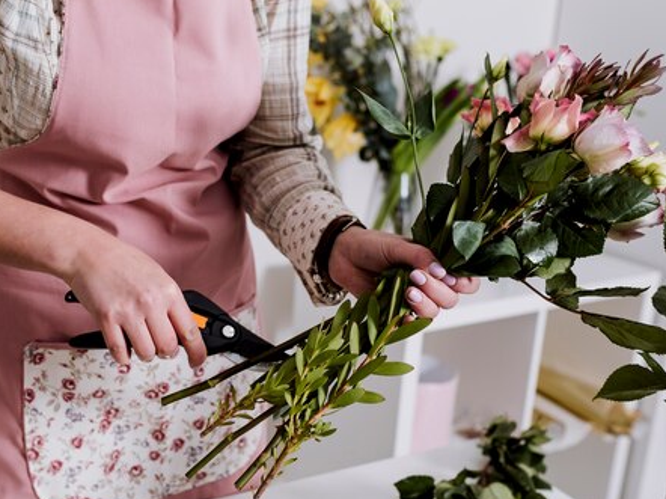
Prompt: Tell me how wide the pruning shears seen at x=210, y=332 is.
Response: Side to side, the width of the pruning shears seen at x=210, y=332 is about 0.04 metres.

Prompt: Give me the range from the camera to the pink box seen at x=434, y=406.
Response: In this image, the depth of the pink box seen at x=434, y=406 is roughly 1.98 metres.

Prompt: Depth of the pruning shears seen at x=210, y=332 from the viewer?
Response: The camera sees the pruning shears seen at x=210, y=332 at a depth of 1.15 metres.

